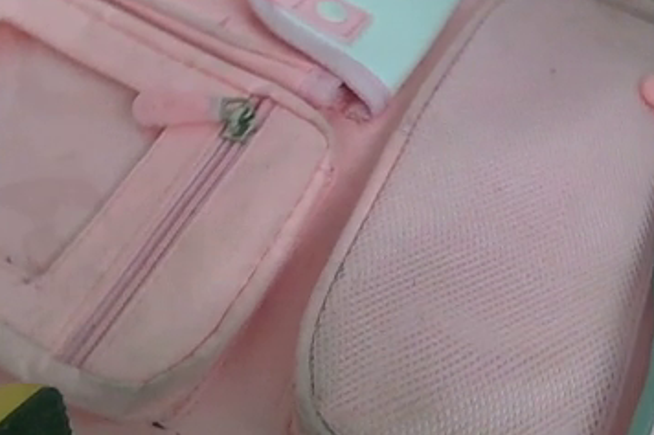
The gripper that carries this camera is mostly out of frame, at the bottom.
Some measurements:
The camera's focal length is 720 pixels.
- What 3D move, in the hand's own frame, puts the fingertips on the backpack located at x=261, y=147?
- 33 millimeters left, 31 millimeters down and 141 millimeters forward
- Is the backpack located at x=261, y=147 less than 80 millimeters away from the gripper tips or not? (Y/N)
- N
